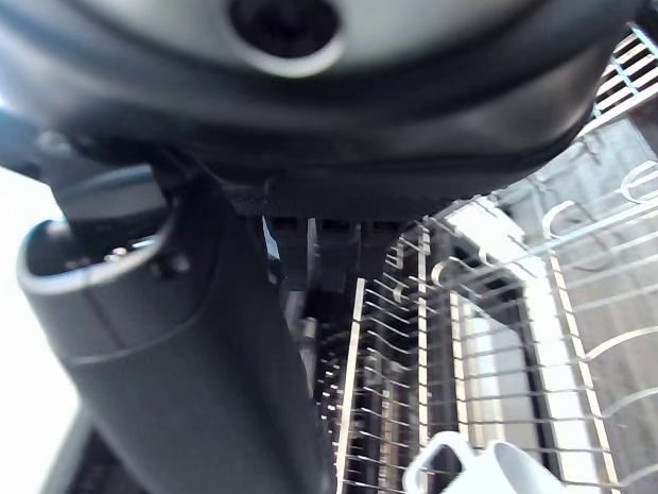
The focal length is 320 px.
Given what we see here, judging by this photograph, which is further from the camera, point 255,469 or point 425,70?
point 255,469

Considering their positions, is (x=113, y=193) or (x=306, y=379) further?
(x=306, y=379)

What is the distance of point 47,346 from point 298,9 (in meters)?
0.29

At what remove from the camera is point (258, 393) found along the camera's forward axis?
0.06m

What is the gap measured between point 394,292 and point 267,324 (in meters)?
0.38

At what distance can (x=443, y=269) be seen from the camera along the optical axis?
0.47 meters

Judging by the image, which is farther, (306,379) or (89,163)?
(306,379)

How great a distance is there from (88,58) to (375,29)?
0.116 ft

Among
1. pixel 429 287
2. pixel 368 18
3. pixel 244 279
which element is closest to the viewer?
pixel 368 18

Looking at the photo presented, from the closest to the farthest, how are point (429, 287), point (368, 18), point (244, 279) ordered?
1. point (368, 18)
2. point (244, 279)
3. point (429, 287)

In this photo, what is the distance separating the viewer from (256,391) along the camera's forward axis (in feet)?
0.21

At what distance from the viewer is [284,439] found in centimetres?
7.1

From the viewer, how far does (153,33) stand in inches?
1.52

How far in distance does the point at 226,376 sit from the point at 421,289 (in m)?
0.41

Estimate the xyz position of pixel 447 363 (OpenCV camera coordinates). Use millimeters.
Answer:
(150, 149, 401)

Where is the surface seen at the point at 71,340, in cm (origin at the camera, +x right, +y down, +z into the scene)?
(-4.0, 1.5, 5.0)

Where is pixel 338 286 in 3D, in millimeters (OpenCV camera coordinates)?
(4, 17, 134)

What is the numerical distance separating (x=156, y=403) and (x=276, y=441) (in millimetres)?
28

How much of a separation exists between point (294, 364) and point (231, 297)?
1.05 inches

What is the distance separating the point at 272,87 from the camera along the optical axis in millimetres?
45

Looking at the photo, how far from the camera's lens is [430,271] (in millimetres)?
462

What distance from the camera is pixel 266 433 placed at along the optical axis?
0.07m

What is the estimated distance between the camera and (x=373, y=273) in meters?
0.13
